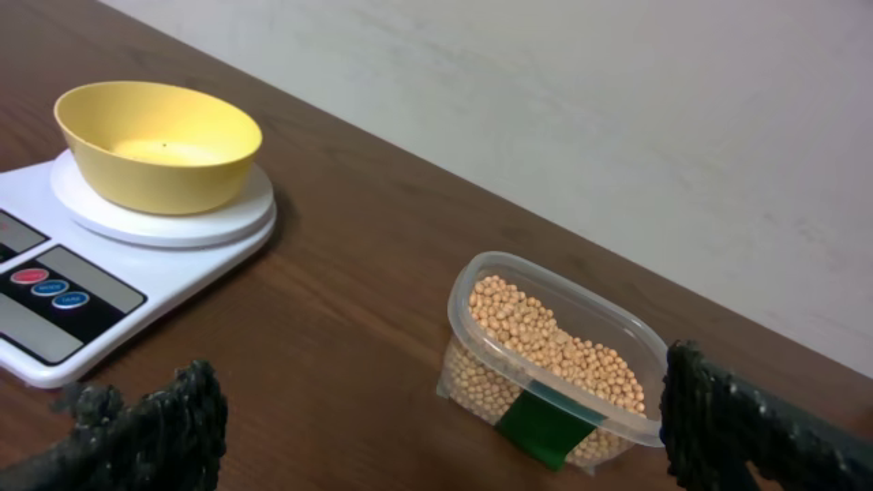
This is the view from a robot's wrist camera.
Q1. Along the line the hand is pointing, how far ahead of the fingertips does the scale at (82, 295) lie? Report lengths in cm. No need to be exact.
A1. Around 14 cm to go.

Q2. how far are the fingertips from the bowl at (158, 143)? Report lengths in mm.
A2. Around 340 mm to the bowl at (158, 143).

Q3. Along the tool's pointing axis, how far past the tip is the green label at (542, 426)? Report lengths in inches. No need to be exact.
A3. 5 in.

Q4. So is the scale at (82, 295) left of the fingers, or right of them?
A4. Left, as far as I can tell.

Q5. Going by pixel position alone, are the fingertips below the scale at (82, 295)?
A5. Yes.

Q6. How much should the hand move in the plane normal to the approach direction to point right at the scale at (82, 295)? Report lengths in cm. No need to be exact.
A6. To line the gripper up with the scale at (82, 295) in its own frame, it should move 19 cm to the left and 6 cm down.

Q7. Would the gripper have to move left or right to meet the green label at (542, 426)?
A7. right

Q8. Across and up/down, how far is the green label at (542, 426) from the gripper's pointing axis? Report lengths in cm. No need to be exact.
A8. You'd move 7 cm to the right and 14 cm down.

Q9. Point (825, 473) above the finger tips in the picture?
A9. No.

